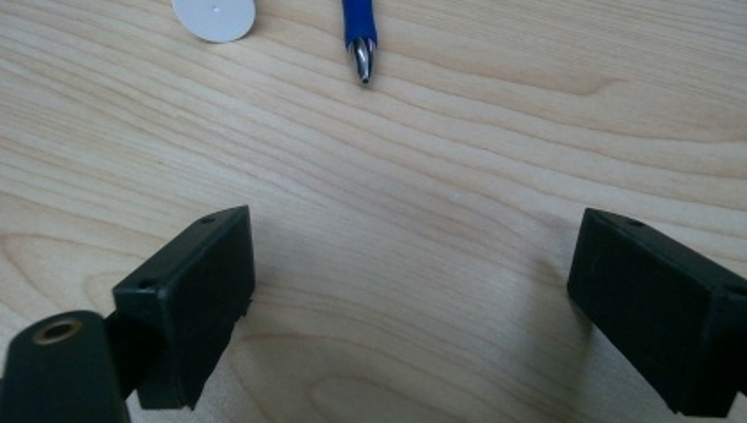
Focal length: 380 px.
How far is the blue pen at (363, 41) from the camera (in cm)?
13.1
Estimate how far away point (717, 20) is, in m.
0.148
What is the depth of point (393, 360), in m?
0.095
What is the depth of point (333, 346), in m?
0.096
